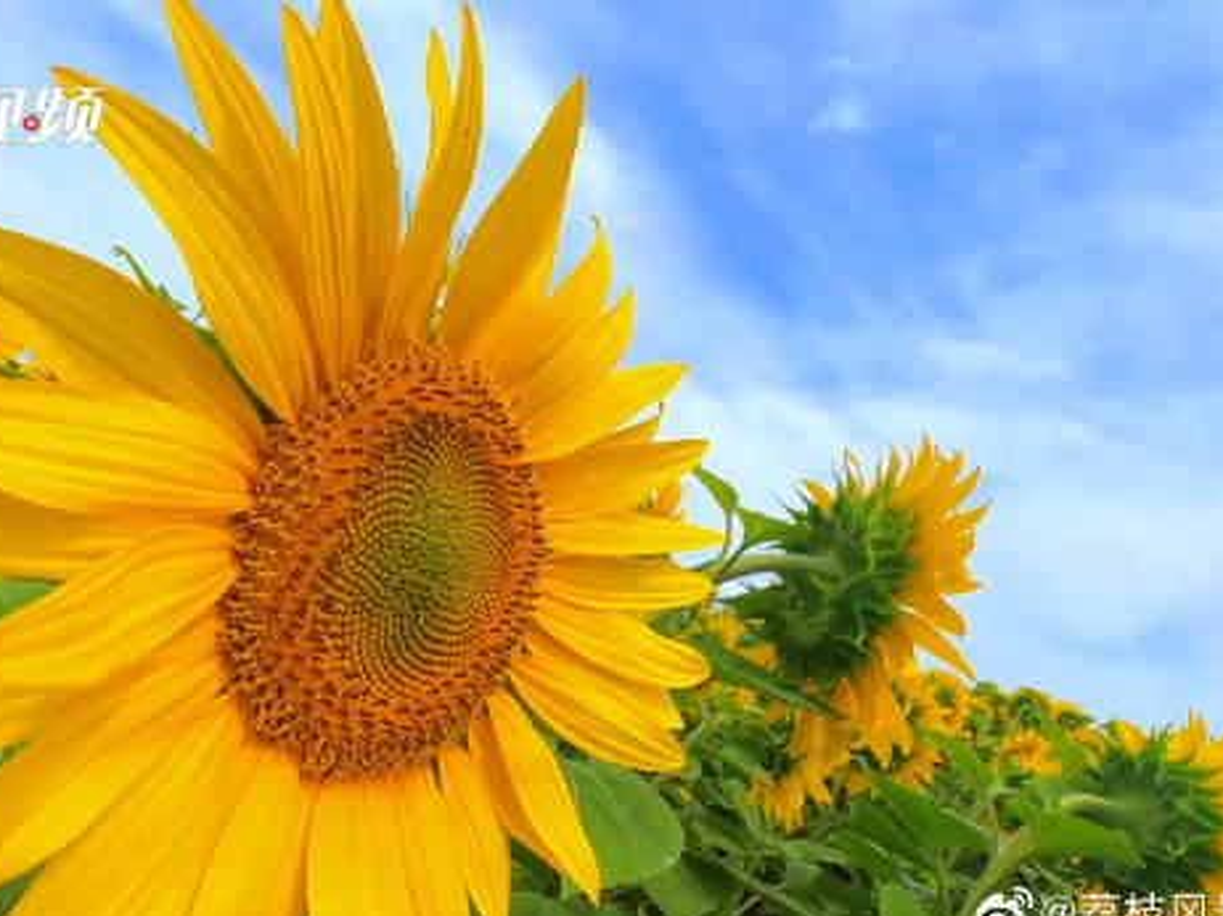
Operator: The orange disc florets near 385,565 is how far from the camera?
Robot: 41.6 centimetres.
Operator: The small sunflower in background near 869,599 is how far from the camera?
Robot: 75.3 centimetres.
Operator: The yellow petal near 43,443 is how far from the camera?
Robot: 34.2 centimetres.
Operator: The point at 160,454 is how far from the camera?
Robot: 36.1 centimetres.
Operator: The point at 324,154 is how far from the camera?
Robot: 39.1 centimetres.
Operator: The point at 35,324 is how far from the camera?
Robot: 34.8 centimetres.
